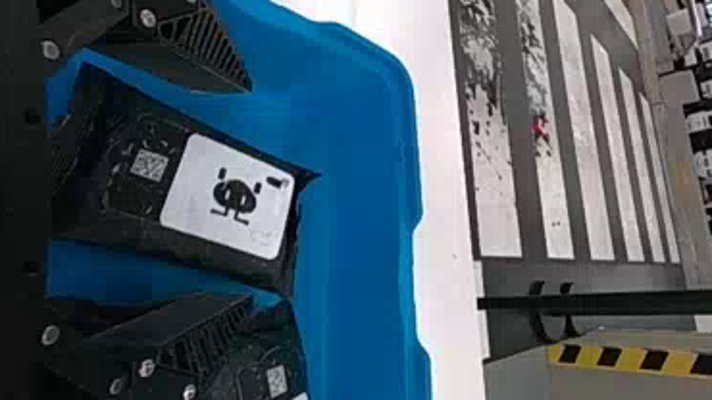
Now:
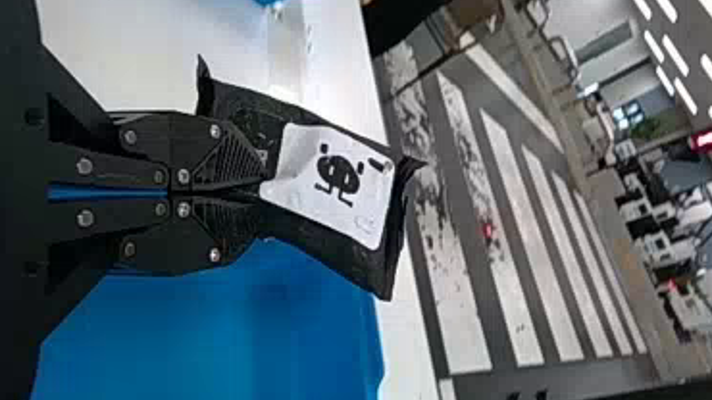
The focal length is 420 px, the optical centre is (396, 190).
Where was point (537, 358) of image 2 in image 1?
[568, 254]
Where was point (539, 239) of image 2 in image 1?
[592, 139]
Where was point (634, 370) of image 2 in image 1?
[663, 277]
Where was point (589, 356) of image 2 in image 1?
[621, 259]
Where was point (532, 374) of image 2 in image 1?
[560, 266]
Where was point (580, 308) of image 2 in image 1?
[620, 213]
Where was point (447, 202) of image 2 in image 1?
[500, 89]
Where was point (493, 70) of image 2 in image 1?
out of view
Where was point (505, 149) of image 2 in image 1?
[572, 37]
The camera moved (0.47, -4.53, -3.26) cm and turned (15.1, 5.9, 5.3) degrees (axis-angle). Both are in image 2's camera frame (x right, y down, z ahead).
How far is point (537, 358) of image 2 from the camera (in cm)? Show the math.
Match in image 1: (568, 254)
Lens distortion: small
Corrected for the turn = (568, 254) rotated by (-15.1, -5.9, -5.3) degrees = (540, 354)
Parallax in y = 354 − 358 = -4 px, too small to triangulate
Depth by eye ≈ 251.5 cm
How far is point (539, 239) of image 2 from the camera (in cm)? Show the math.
Match in image 1: (592, 139)
Lens distortion: small
Corrected for the turn = (592, 139) rotated by (-15.1, -5.9, -5.3) degrees = (541, 235)
Parallax in y = 235 − 239 = -4 px, too small to triangulate
Depth by eye ≈ 352.7 cm
